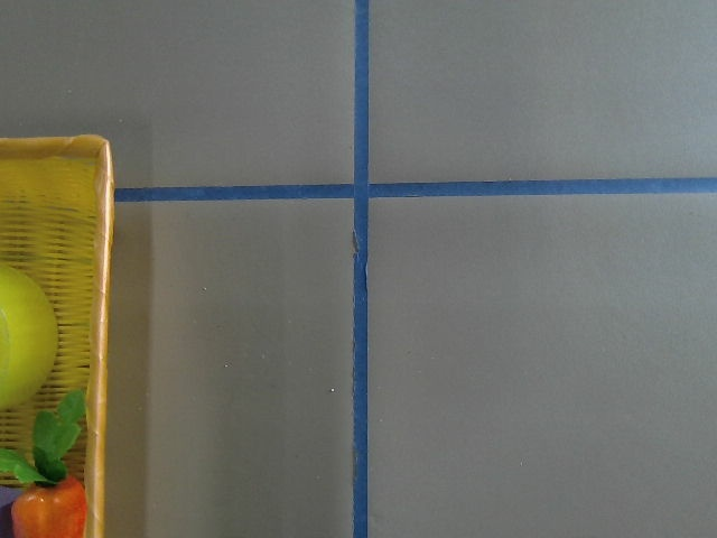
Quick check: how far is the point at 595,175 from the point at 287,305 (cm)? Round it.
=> 23
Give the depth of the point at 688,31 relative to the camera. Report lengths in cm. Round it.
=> 36
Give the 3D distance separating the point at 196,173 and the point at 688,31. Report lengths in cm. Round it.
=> 36
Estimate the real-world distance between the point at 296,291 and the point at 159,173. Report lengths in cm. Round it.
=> 13
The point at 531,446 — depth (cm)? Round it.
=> 35
